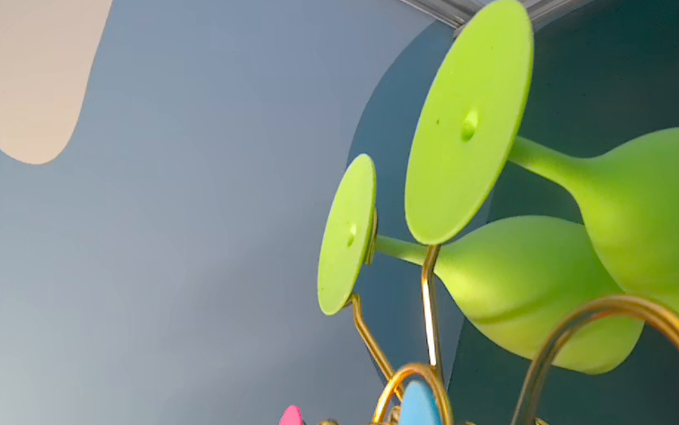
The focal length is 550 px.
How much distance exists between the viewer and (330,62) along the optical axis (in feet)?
2.493

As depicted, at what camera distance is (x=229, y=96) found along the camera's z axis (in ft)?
2.392

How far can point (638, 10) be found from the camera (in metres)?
0.549

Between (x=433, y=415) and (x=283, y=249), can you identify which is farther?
(x=283, y=249)

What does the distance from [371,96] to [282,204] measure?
0.184 m

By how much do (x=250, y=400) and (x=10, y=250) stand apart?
30.8 centimetres

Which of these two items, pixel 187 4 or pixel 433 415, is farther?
pixel 187 4

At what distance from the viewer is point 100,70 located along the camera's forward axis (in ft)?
2.283

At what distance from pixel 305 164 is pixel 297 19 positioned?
171mm

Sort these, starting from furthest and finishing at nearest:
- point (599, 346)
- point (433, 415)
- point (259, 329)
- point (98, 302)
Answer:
point (259, 329)
point (98, 302)
point (599, 346)
point (433, 415)

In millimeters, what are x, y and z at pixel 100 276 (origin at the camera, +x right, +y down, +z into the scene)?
(-267, 72, 697)

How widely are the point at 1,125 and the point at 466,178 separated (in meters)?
0.644

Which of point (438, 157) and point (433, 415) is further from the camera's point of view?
point (438, 157)

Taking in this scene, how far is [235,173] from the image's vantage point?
0.732 meters

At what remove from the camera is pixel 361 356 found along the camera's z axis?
30.58 inches

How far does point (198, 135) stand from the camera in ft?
2.367

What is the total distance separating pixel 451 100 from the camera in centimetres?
18.7

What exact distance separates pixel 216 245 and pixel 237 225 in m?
0.034

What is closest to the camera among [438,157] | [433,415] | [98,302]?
[433,415]

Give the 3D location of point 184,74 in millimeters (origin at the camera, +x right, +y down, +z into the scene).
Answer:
(-175, -151, 717)

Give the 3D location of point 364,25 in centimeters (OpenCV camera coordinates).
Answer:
(4.1, -23.4, 76.9)

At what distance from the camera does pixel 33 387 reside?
680 mm

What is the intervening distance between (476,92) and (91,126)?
2.007 feet
